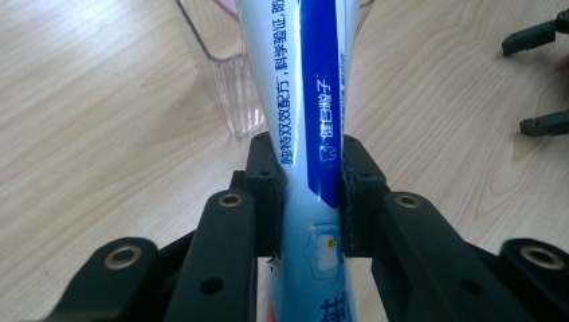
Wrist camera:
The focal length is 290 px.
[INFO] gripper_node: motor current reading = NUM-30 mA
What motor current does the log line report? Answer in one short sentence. The log reports a motor current of NUM-30 mA.
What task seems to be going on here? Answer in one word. Grasping
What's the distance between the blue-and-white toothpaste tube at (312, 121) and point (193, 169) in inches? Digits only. 7.1
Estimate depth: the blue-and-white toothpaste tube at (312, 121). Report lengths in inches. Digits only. 3.2
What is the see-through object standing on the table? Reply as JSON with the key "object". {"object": "clear plastic container"}
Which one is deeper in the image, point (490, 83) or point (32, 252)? point (490, 83)
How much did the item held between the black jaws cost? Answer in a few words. Can't tell from the photo.
